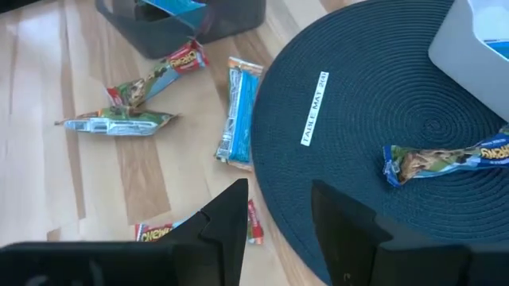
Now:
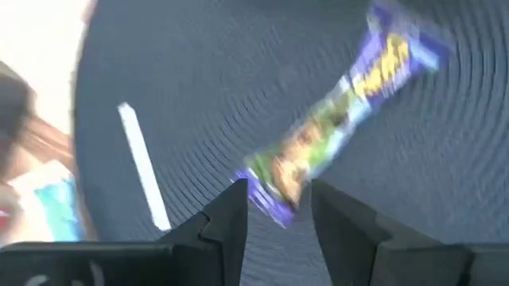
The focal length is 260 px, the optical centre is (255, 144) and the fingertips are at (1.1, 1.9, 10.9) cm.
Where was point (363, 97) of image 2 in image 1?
[481, 157]
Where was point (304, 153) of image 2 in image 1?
[431, 161]
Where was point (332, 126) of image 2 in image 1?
[454, 160]
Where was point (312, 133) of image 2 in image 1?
[444, 157]
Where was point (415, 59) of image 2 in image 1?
out of view
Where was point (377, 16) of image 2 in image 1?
out of view
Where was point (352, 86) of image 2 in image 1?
[479, 149]
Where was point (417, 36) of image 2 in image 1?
out of view
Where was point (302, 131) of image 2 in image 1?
[440, 152]
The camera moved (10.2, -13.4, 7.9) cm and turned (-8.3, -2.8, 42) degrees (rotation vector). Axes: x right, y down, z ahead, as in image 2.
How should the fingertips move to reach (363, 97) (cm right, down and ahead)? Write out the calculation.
Match in image 1: (481, 157)
Lens distortion: small
Without the rotation = (481, 157) rotated by (8.3, 2.8, -42) degrees = (447, -52)
Shift in y = -52 - 97 = -149 px
Pixels from centre = -52 - 144 = -196 px
Depth = (focal length × move down - pixels from centre × move ahead) / shift = (260 × (-13.4) - (-196) × 7.9) / (-149) = (-3484 - (-1548.4)) / (-149) = -1935.6 / (-149) = 13.0 cm
Right of the camera = (x - centre x) × depth / focal length = (363 - 255) × 13.0 / 260 = 5.4 cm
Down from the camera = (y - centre y) × depth / focal length = (97 - 144) × 13.0 / 260 = -2.4 cm
Offset = (right, down, depth) - fingertips = (5.4, -2.4, 13.0) - (1.1, 1.9, 10.9) = (4.3, -4.3, 2.1) cm
Is that point where the fingertips would close? no
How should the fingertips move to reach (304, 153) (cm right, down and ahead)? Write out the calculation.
Match in image 1: (431, 161)
Lens distortion: small
Without the rotation = (431, 161) rotated by (8.3, 2.8, -42) degrees = (406, -9)
Shift in y = -9 - 153 = -162 px
Pixels from centre = -9 - 144 = -153 px
Depth = (focal length × move down - pixels from centre × move ahead) / shift = (260 × (-13.4) - (-153) × 7.9) / (-162) = (-3484 - (-1208.7)) / (-162) = -2275.3 / (-162) = 14.0 cm
Right of the camera = (x - centre x) × depth / focal length = (304 - 255) × 14.0 / 260 = 2.6 cm
Down from the camera = (y - centre y) × depth / focal length = (153 - 144) × 14.0 / 260 = 0.5 cm
Offset = (right, down, depth) - fingertips = (2.6, 0.5, 14.0) - (1.1, 1.9, 10.9) = (1.5, -1.4, 3.1) cm
Is that point where the fingertips would close? no
